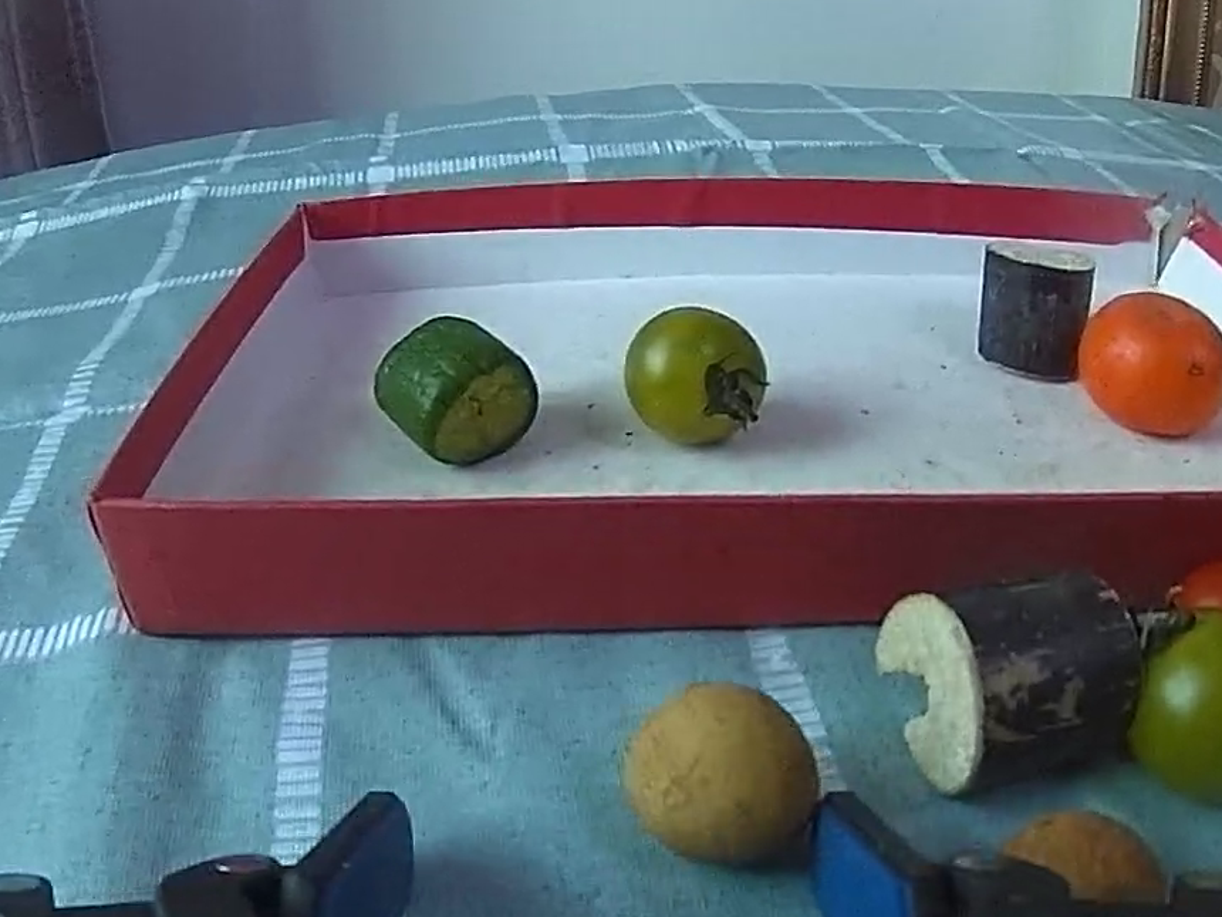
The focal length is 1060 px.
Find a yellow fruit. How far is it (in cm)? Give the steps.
Pixel: (716, 771)
Edge pixels: (656, 711), (789, 844)
Size in pixels = √((789 - 656)² + (844 - 711)²) = 188 px
True size ≈ 2.8 cm
Depth = focal length × true size / size in pixels = 1060 × 2.8 / 188 = 15.8 cm
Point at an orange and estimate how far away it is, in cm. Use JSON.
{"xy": [1151, 360], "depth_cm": 25.5}
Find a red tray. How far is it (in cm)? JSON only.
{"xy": [858, 327], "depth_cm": 32.1}
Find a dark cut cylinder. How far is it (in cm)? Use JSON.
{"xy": [1033, 289], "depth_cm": 28.3}
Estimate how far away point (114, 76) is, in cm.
112.9
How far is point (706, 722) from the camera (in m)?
0.154
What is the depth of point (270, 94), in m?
1.142
